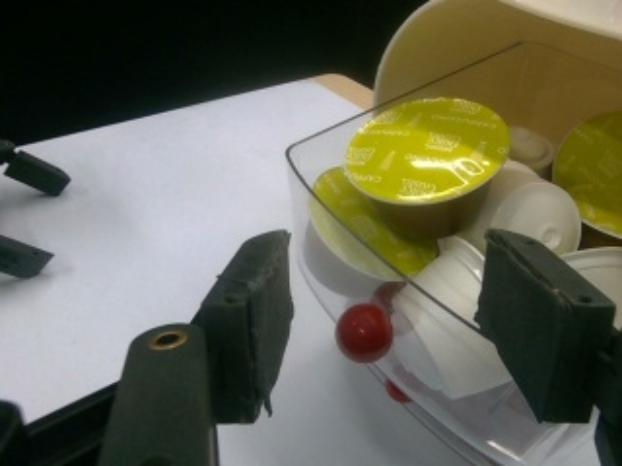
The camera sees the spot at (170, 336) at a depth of 0.070 m.
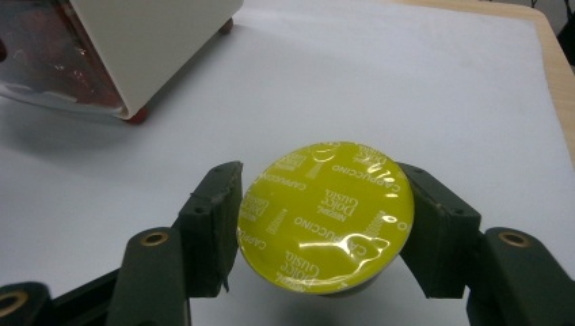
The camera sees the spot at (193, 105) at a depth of 0.197 m.
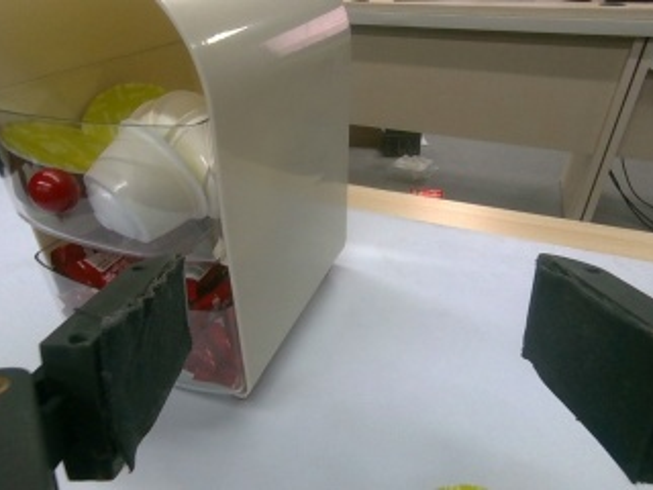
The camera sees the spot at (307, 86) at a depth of 0.217 m.
